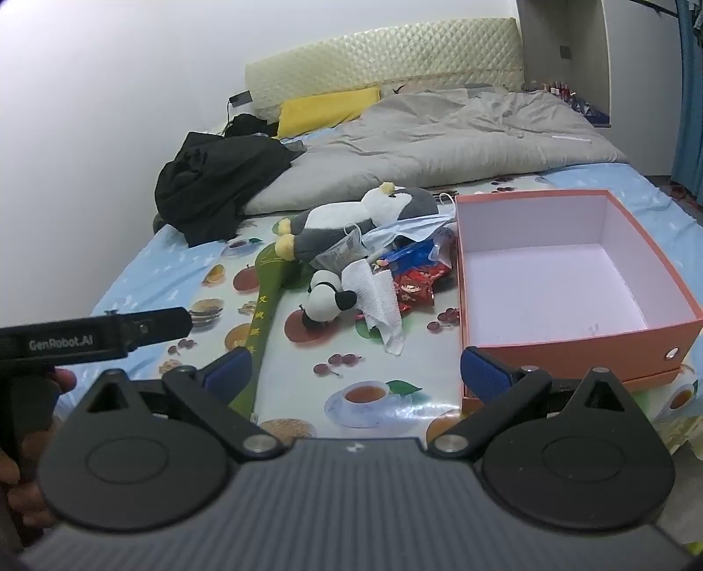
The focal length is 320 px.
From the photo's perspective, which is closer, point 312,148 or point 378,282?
point 378,282

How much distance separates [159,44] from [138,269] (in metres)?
1.745

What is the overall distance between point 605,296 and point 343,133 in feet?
3.691

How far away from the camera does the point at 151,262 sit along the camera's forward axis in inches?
35.30

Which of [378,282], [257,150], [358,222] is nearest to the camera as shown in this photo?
[378,282]

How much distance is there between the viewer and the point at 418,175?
0.804m

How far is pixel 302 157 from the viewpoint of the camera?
1147mm

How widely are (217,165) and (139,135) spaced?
1.093 m

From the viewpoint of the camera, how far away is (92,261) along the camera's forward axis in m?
1.146

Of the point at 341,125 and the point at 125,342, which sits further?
the point at 341,125

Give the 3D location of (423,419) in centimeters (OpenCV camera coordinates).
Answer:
(8.1, 17.9, 36.1)

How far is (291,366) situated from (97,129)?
5.259 ft

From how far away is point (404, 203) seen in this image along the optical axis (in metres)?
0.599

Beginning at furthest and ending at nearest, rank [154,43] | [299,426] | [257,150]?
1. [154,43]
2. [257,150]
3. [299,426]

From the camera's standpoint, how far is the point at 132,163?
1402mm

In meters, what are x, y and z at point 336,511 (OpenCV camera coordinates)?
(-0.003, 0.037, 0.040)

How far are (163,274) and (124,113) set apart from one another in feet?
4.073

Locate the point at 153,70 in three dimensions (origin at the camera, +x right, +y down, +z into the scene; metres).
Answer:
(-1.288, -1.269, 1.479)

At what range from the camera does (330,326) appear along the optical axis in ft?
1.736

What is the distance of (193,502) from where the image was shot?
0.037 m

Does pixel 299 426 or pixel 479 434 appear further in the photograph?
pixel 299 426

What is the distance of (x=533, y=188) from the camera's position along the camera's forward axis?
733 mm

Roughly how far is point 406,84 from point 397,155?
126.7 cm
